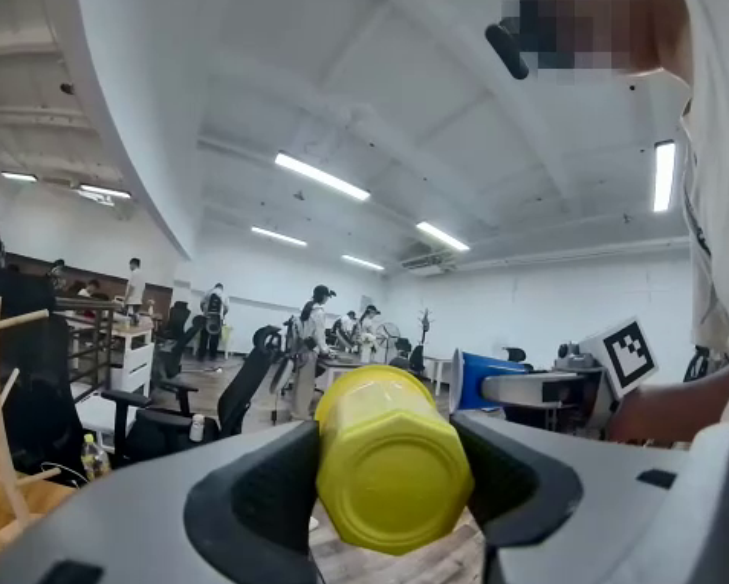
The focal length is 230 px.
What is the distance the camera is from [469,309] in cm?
478.1

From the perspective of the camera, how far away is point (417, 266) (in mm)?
5671

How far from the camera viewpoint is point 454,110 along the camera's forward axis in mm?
2166

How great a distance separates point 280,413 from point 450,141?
3955mm

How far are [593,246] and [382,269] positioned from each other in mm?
4910

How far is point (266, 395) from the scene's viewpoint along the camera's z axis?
2966 millimetres

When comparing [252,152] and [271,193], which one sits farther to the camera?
[271,193]

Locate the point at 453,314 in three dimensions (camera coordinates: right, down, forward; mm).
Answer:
(2032, 505, 5053)

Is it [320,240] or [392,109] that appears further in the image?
[320,240]

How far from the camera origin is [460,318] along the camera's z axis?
16.015 feet

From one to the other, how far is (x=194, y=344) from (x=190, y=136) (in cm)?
412.7

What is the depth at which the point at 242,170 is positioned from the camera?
346.4 centimetres

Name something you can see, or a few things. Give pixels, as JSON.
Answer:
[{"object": "yellow cup", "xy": [388, 459]}]

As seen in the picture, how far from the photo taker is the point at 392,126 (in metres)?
2.54

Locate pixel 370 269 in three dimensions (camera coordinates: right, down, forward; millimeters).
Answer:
(168, -625, 6476)

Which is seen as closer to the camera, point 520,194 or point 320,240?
point 520,194

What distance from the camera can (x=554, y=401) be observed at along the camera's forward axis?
0.524 feet

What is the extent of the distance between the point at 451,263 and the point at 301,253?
149.70 inches
